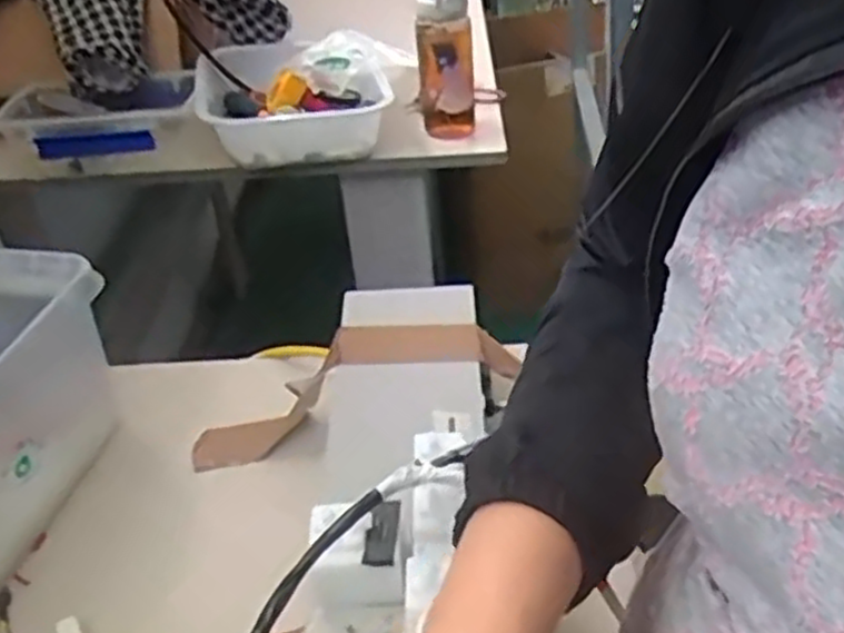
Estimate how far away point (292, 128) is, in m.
1.14
